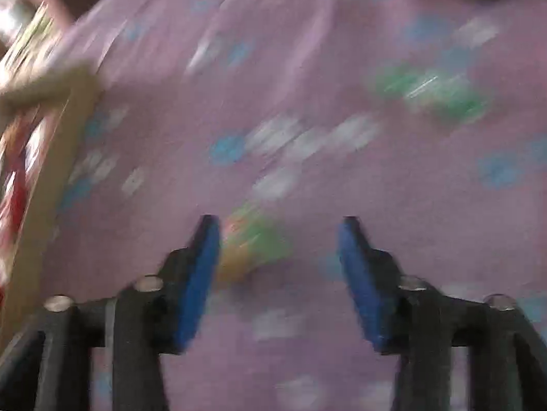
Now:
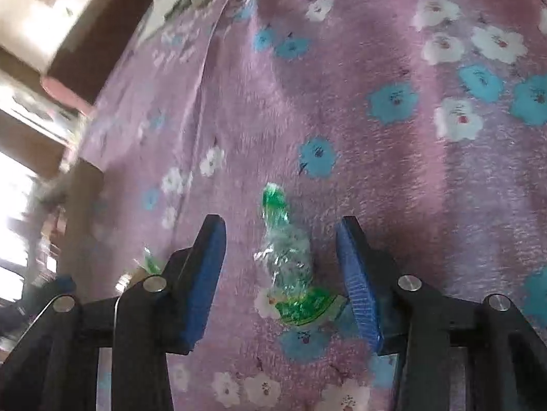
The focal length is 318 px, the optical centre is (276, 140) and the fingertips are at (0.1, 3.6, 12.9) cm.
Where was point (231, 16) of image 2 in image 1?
out of view
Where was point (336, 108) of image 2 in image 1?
[494, 131]
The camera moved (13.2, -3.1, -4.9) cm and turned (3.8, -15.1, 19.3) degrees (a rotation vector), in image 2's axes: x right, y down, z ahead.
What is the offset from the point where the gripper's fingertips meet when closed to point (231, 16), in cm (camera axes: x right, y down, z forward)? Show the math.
Same point in image 1: out of view, so can't triangulate
Estimated depth ≈ 31.0 cm
Right of the camera ≈ -4.7 cm
Down from the camera ≈ -12.9 cm
Offset = (right, down, depth) − fingertips = (-4.7, -12.9, 31.0) − (0.1, 3.6, 12.9) = (-4.8, -16.5, 18.1) cm
Would closing now pinch that exact spot? no
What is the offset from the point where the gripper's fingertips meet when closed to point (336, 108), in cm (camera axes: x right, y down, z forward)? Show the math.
Same point in image 1: (494, 131)
Lens distortion: too large to triangulate
Estimated depth ≈ 16.2 cm
Right of the camera = (x − centre x) × depth ÷ focal length = (336 − 276) × 16.2 ÷ 318 = 3.1 cm
Down from the camera = (y − centre y) × depth ÷ focal length = (108 − 140) × 16.2 ÷ 318 = -1.6 cm
Offset = (right, down, depth) − fingertips = (3.1, -1.6, 16.2) − (0.1, 3.6, 12.9) = (3.0, -5.2, 3.3) cm
Would closing now pinch that exact spot? no
